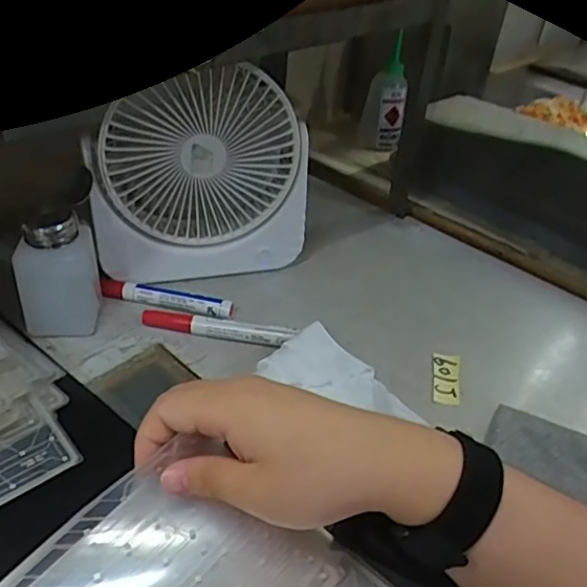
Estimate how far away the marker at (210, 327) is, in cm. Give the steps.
Edge pixels: (141, 317), (289, 339)
Actual span across the line of sight ≈ 12.4 cm
Apparent span = √((289 − 141)² + (339 − 317)²) = 150 px
Focal length ≈ 600 px
Distance = focal length × actual span / apparent span = 600 × 12.4 / 150 = 49.6 cm
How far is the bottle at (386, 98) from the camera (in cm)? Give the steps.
Edge pixels: (401, 29), (379, 150)
Actual span across the line of sight ≈ 17.0 cm
Apparent span = √((401 − 379)² + (150 − 29)²) = 123 px
Distance = focal length × actual span / apparent span = 600 × 17.0 / 123 = 82.9 cm
